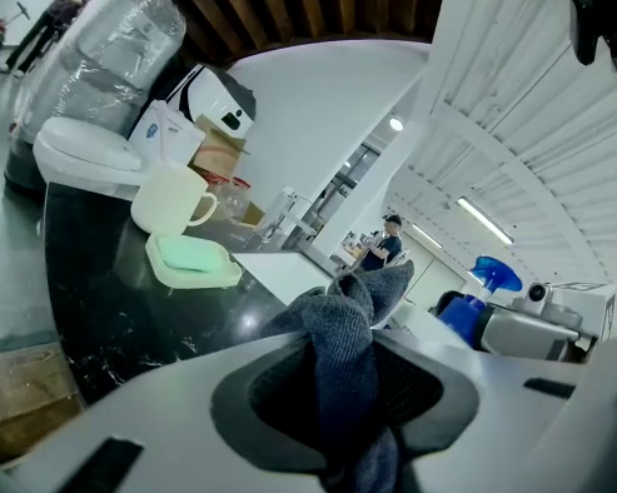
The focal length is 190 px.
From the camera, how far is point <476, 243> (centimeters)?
324.3 centimeters.
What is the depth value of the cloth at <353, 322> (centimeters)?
Approximately 8.8 centimeters.
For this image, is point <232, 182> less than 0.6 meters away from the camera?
no
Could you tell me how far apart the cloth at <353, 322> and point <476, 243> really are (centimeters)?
I get 485.9 centimeters.
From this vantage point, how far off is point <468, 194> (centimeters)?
Estimated at 239.3 centimeters.
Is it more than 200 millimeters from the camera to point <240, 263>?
yes
